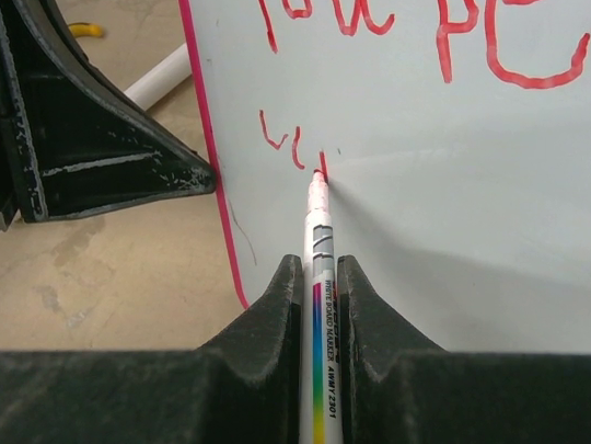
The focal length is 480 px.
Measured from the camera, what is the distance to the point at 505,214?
0.147m

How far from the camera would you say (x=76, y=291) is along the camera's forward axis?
16.07 inches

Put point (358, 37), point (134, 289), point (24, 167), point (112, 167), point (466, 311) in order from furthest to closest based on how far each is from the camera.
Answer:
1. point (134, 289)
2. point (112, 167)
3. point (24, 167)
4. point (466, 311)
5. point (358, 37)

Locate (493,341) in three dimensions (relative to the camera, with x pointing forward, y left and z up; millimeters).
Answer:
(176, -75, -45)

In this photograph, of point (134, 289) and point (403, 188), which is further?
point (134, 289)

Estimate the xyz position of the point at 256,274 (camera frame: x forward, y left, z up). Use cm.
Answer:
(29.2, 2.3, -3.2)

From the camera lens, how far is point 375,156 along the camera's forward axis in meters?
0.175

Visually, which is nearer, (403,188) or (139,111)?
(403,188)

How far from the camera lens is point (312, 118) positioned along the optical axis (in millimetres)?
191

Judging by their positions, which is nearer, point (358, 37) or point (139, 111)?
point (358, 37)

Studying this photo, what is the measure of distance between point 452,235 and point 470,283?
20mm

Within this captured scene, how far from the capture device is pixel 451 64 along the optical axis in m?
0.135

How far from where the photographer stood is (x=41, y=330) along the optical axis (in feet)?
1.323

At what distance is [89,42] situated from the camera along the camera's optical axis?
578 mm

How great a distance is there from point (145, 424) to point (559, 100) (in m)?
0.125

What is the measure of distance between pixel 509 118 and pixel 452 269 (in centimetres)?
6.3

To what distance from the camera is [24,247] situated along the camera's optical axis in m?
0.457

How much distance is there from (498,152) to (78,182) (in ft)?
0.603

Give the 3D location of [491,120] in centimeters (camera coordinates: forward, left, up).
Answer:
(13.4, -5.7, 3.0)

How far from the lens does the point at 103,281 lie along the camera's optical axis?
1.320 feet

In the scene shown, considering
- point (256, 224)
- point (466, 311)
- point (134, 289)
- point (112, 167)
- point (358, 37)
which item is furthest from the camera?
point (134, 289)

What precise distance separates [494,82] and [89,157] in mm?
177

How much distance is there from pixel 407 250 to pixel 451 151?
48 millimetres
